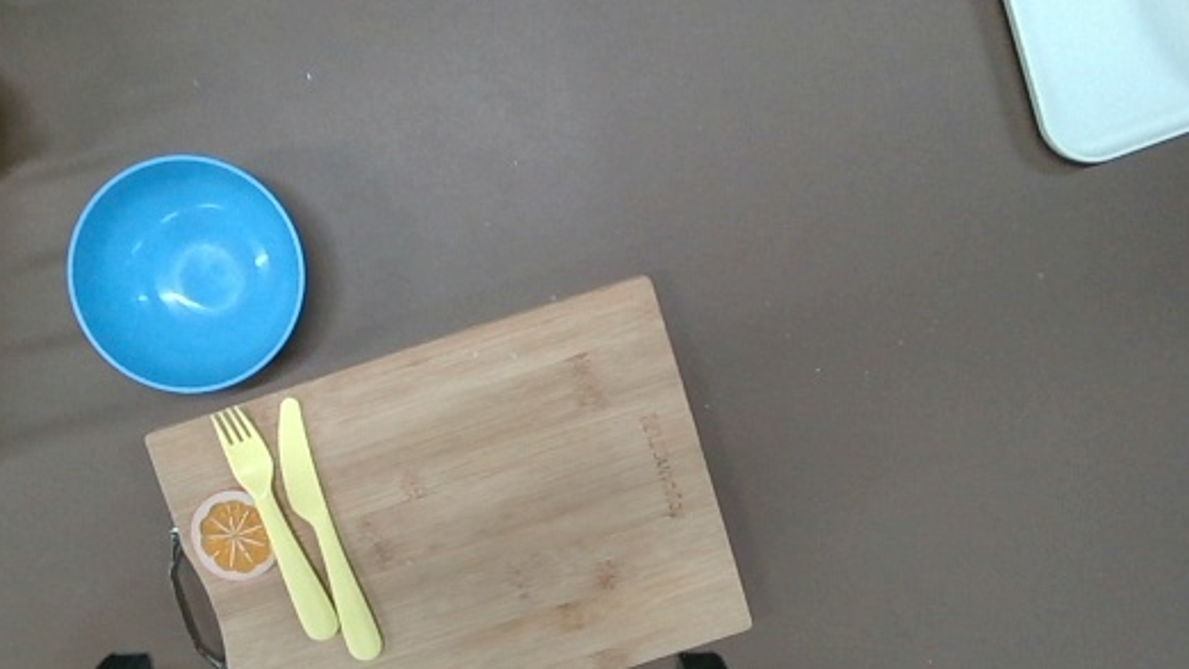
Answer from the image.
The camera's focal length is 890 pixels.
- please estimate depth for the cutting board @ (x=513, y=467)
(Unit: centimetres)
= 54.8
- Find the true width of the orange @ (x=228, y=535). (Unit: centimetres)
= 4.4
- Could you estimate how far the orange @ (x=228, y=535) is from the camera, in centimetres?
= 54.7
